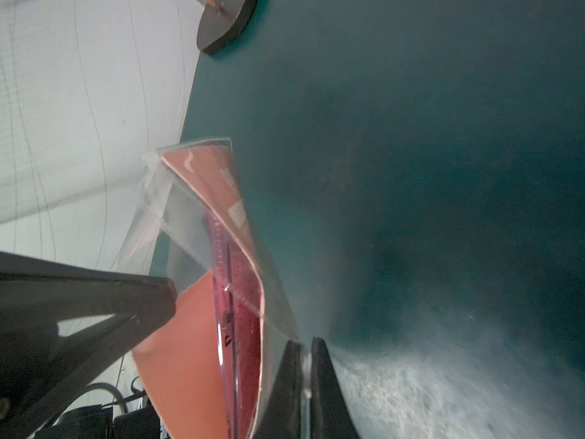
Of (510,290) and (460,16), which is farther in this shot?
(460,16)

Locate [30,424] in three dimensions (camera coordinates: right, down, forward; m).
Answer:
(-0.098, 0.071, 0.095)

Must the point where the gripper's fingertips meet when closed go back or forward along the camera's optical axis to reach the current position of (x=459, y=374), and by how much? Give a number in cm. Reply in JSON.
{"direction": "forward", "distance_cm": 4.4}

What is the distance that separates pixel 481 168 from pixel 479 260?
0.170 ft

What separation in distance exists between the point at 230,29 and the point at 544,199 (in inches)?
19.39

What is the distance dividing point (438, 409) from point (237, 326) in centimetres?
13.1

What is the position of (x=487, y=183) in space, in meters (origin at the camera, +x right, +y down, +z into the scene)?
(0.116, -0.020, 0.144)

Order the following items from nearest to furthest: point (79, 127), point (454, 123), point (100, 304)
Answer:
point (100, 304) → point (454, 123) → point (79, 127)

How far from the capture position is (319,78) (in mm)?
266

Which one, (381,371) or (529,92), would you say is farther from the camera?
(381,371)

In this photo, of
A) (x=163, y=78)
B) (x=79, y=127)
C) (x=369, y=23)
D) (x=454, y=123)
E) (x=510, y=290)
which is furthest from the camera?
(x=163, y=78)

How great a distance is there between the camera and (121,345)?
0.364 feet

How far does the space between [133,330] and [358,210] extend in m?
0.166

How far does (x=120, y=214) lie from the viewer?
595mm

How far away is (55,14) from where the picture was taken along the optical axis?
1.529ft

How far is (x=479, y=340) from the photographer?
136 millimetres

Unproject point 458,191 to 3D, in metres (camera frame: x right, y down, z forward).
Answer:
(0.106, -0.017, 0.154)

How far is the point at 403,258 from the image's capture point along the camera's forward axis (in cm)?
17.2

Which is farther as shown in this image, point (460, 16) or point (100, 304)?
point (460, 16)

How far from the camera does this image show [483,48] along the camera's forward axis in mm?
157

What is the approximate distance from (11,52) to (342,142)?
622 millimetres

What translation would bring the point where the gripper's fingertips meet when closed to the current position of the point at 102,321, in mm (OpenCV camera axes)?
(-84, -8, 12)

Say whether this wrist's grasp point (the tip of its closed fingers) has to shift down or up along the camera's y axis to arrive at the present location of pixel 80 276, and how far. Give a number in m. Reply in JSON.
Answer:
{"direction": "up", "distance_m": 0.026}

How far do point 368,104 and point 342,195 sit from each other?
7.8 cm

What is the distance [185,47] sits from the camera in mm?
606

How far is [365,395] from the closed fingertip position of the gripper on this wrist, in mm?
116

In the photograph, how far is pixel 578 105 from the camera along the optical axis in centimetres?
12.2
